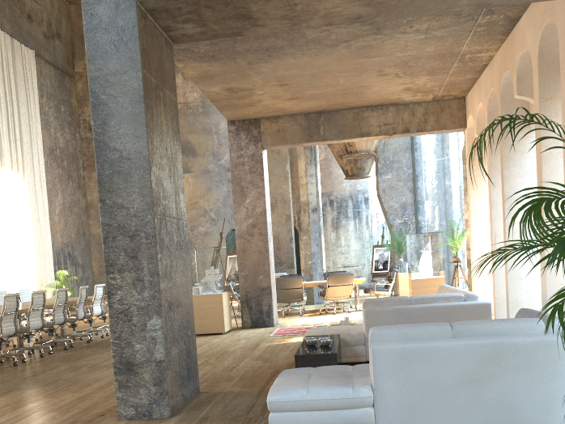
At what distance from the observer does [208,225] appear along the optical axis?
2718 cm

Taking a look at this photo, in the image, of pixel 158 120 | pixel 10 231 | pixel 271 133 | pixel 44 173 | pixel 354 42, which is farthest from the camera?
pixel 44 173

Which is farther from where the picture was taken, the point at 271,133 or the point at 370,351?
the point at 271,133

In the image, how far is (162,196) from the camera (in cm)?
594

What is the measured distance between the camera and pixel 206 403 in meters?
6.05

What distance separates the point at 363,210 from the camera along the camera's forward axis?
26723 millimetres

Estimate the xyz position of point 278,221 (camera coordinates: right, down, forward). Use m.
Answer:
(-0.13, 0.28, 20.28)

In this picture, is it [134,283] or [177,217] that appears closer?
[134,283]

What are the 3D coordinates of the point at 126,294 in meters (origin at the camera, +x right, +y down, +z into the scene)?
(-1.24, 0.66, 5.62)

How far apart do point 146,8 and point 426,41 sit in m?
4.69

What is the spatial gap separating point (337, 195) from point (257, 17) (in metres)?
20.5

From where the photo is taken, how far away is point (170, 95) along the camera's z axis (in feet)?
21.5

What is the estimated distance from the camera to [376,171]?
1999 cm

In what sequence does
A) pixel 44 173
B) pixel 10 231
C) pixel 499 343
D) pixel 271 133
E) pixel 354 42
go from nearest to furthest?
1. pixel 499 343
2. pixel 354 42
3. pixel 271 133
4. pixel 10 231
5. pixel 44 173

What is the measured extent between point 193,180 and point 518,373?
23.5 m

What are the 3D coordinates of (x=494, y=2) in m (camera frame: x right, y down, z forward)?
(1.79, -1.75, 6.46)

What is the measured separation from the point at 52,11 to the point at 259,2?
74.7ft

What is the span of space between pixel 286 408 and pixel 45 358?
7.03 metres

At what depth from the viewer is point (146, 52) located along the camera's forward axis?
19.4 feet

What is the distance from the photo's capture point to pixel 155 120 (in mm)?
5968

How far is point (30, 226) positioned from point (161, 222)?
1774 centimetres

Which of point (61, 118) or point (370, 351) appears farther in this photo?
point (61, 118)

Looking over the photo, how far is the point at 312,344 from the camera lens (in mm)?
6705
